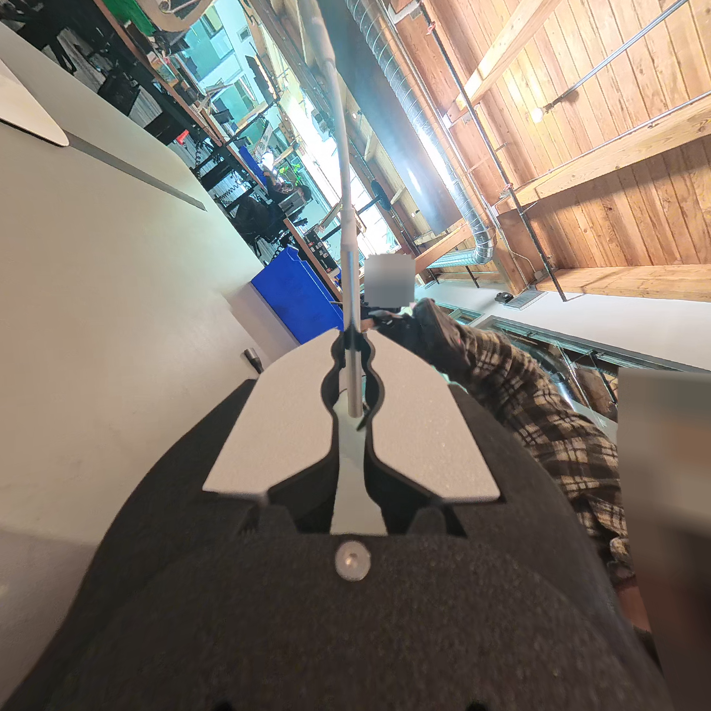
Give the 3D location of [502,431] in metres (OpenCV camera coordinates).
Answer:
(0.039, 0.020, 0.079)

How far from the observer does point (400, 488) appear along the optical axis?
68mm

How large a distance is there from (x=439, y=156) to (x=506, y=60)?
0.946 meters

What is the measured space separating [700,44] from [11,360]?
3296mm

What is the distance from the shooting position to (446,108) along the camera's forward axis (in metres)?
3.694

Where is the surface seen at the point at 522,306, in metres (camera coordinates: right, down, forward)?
(2.217, -0.650, 3.955)

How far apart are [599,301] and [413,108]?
9.549 ft

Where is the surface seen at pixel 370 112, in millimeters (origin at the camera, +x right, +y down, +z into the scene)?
(191, -3097, 3806)

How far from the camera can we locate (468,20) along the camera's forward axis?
116.89 inches

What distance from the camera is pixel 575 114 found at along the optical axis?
8.642ft

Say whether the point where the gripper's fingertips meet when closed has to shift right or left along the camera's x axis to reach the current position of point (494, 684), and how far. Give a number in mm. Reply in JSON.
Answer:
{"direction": "right", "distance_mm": 19}

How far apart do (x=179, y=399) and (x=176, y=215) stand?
1.186 feet

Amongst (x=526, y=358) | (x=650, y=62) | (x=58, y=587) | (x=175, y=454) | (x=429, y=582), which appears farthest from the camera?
(x=650, y=62)

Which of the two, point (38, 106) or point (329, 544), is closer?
point (329, 544)

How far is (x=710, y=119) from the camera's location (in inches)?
64.91

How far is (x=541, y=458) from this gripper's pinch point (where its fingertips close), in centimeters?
45.2

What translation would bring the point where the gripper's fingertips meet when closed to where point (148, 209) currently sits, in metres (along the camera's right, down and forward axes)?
(-0.256, -0.171, 0.226)

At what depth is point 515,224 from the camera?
3986 millimetres

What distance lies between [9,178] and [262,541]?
308 millimetres

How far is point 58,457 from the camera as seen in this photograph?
0.129 metres

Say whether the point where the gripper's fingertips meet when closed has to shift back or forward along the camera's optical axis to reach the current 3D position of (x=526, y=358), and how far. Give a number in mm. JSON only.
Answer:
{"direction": "forward", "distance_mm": 392}

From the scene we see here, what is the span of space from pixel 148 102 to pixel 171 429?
5.750 meters

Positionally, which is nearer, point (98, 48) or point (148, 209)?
point (148, 209)

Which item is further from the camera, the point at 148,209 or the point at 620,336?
the point at 620,336

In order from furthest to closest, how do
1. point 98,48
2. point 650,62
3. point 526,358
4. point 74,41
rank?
point 74,41 > point 98,48 > point 650,62 > point 526,358

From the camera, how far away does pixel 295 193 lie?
11.946ft

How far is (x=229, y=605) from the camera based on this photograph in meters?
0.044
